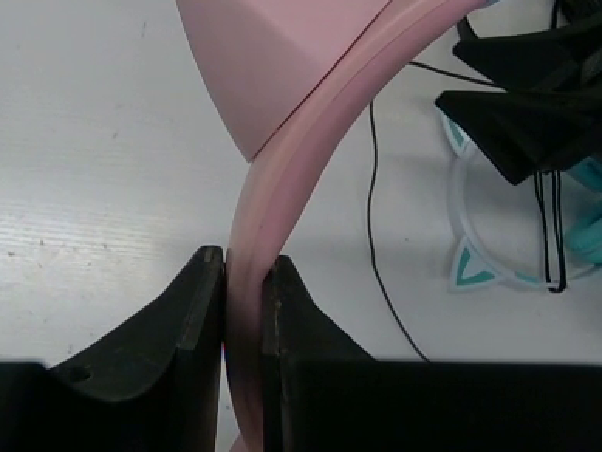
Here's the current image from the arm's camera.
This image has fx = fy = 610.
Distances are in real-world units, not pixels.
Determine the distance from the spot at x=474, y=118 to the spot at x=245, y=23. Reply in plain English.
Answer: The distance is about 331 millimetres.
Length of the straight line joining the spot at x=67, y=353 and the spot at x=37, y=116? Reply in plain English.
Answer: About 201 millimetres.
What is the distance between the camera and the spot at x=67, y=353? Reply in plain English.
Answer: About 490 millimetres from the camera.
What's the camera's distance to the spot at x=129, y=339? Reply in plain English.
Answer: 89 millimetres.
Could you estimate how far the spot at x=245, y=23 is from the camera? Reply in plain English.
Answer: Around 110 millimetres.
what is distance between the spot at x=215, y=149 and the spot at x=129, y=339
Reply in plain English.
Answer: I get 460 millimetres.
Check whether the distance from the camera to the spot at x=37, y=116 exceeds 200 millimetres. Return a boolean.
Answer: True
